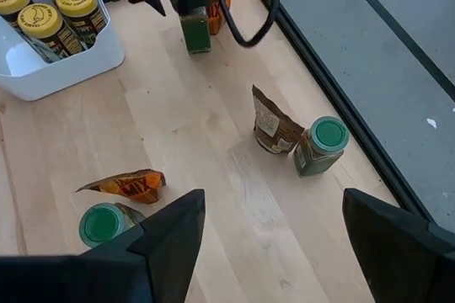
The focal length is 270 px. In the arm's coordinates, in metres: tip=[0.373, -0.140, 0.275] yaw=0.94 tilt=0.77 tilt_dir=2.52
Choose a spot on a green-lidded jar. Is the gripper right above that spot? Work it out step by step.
Green-lidded jar: at (318, 152)
Where the gripper would land: (257, 248)
Error right in the picture ≈ 0.070 m
Error up in the picture ≈ 0.101 m
Picture right, in the arm's axes = (cos(yaw), sin(yaw)) = (cos(0.94), sin(0.94)) = (0.590, 0.808)
Picture up, in the arm's axes = (-sin(yaw), cos(yaw)) = (-0.808, 0.590)
Move = error right · picture right + error up · picture up = 0.070 · (0.590, 0.808) + 0.101 · (-0.808, 0.590) = (-0.040, 0.116) m
Target = tip + move = (0.373, -0.140) + (-0.040, 0.116) = (0.333, -0.024) m
Distance to move = √((-0.040)² + 0.116²) = 0.123 m
Lined up (within 0.02 m)? 0.123 ≥ 0.02, so no
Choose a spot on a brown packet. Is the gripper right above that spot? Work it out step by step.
Brown packet: at (278, 133)
Where the gripper would land: (257, 248)
Error right in the picture ≈ 0.028 m
Error up in the picture ≈ 0.139 m
Picture right, in the arm's axes = (cos(yaw), sin(yaw)) = (cos(0.94), sin(0.94)) = (0.590, 0.808)
Picture up, in the arm's axes = (-sin(yaw), cos(yaw)) = (-0.808, 0.590)
Move = error right · picture right + error up · picture up = 0.028 · (0.590, 0.808) + 0.139 · (-0.808, 0.590) = (-0.096, 0.105) m
Target = tip + move = (0.373, -0.140) + (-0.096, 0.105) = (0.277, -0.035) m
Distance to move = √((-0.096)² + 0.105²) = 0.142 m
Lined up (within 0.02 m)? 0.142 ≥ 0.02, so no
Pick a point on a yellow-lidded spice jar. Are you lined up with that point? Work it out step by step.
Yellow-lidded spice jar: at (42, 24)
Where the gripper would land: (257, 248)
Error right in the picture ≈ -0.279 m
Error up in the picture ≈ 0.265 m
Picture right, in the arm's axes = (cos(yaw), sin(yaw)) = (cos(0.94), sin(0.94)) = (0.590, 0.808)
Picture up, in the arm's axes = (-sin(yaw), cos(yaw)) = (-0.808, 0.590)
Move = error right · picture right + error up · picture up = -0.279 · (0.590, 0.808) + 0.265 · (-0.808, 0.590) = (-0.379, -0.069) m
Target = tip + move = (0.373, -0.140) + (-0.379, -0.069) = (-0.006, -0.209) m
Distance to move = √((-0.379)² + (-0.069)²) = 0.385 m
Lined up (within 0.02 m)? 0.385 ≥ 0.02, so no
